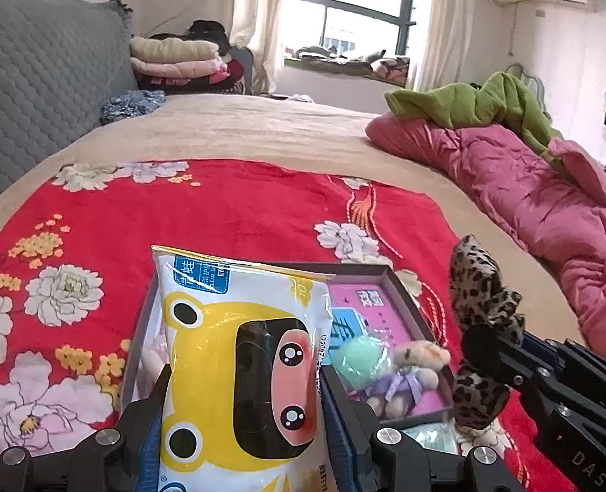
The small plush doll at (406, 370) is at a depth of 282 mm.
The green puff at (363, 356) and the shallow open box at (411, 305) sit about 133 mm from each other.
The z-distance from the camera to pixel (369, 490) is 61 mm.
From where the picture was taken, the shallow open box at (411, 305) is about 385 mm away.
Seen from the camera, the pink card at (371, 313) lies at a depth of 399 mm.
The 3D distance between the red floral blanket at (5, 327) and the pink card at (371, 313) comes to 438 mm.
